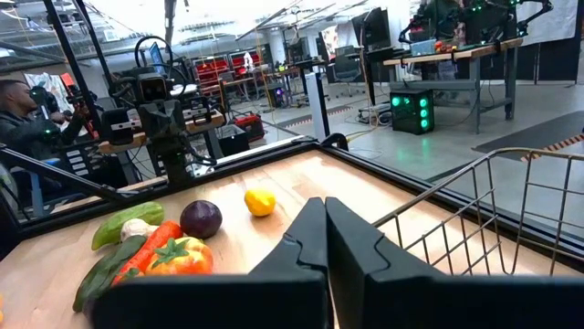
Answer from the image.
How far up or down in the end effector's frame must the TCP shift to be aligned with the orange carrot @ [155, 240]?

212 millimetres down

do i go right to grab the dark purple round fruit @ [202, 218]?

nope

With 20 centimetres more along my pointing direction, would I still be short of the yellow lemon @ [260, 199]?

yep

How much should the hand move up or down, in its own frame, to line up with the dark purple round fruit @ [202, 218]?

193 millimetres down

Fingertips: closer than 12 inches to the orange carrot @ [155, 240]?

nope

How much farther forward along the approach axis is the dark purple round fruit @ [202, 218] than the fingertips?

321 millimetres

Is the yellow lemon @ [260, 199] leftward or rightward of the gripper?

left

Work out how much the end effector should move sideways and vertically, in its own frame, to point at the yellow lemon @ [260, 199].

61 millimetres left, 177 millimetres down

